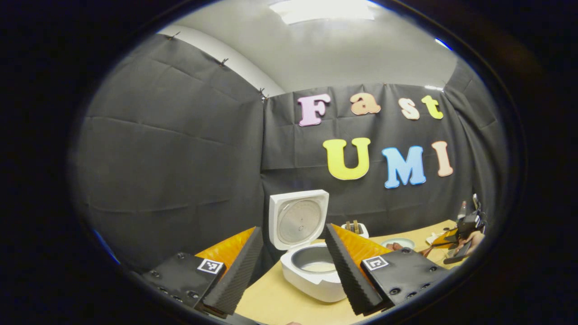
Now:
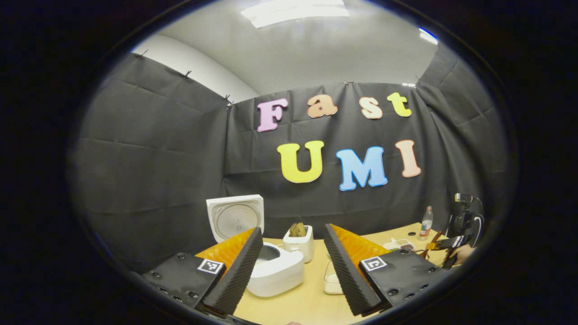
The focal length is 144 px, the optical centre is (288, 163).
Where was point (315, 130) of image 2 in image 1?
[360, 127]
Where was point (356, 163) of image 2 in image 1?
[400, 161]
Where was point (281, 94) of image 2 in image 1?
[321, 89]
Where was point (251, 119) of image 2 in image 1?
[291, 113]
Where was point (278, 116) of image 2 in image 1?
[321, 111]
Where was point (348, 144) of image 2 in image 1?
[391, 143]
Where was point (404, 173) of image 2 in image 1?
[440, 172]
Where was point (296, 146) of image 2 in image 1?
[343, 142]
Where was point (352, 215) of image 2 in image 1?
[395, 213]
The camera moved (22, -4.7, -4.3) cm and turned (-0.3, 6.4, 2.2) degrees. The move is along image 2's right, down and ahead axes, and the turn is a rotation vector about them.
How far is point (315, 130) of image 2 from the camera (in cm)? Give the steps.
In image 1: (360, 127)
Lens distortion: too large to triangulate
Estimated depth ~ 107.1 cm
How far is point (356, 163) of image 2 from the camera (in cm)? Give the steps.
In image 1: (400, 161)
Lens distortion: too large to triangulate
Estimated depth ~ 92.7 cm
